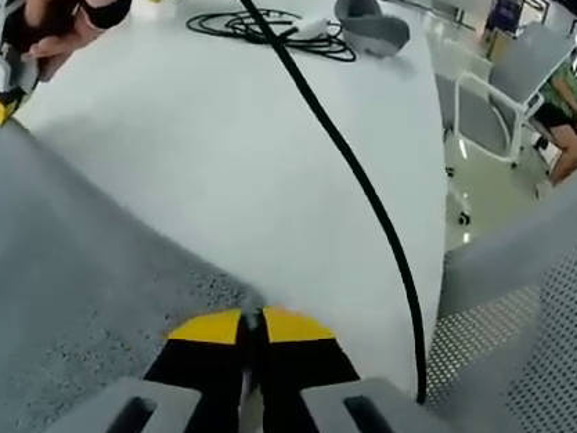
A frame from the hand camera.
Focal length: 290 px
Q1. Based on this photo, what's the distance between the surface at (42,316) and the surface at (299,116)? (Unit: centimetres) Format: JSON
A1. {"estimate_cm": 26.2}

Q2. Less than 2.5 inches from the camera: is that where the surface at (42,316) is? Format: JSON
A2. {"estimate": false}

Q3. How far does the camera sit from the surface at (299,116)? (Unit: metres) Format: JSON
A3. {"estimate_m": 0.271}

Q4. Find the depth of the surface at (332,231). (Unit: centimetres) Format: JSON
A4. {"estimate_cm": 19.0}

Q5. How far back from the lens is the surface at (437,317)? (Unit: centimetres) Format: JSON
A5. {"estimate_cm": 16.7}

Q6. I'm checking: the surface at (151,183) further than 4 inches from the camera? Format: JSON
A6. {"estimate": true}

